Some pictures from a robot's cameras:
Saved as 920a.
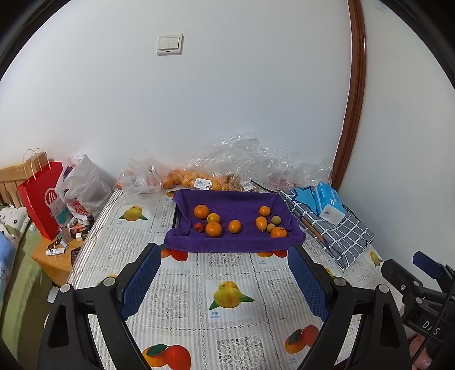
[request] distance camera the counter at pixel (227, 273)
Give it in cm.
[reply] 34.8 centimeters
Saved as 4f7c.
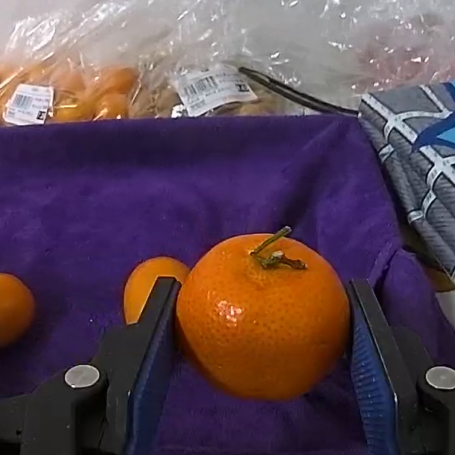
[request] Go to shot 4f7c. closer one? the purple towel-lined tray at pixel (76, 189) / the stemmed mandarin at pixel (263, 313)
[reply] The stemmed mandarin
